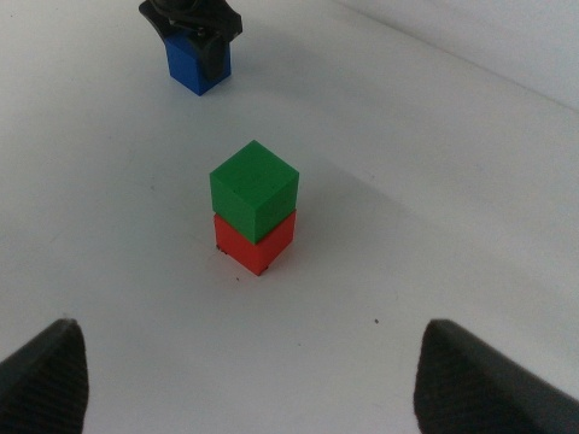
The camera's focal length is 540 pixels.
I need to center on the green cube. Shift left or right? Right, as far as I can tell.
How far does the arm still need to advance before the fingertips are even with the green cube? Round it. About 28 centimeters.
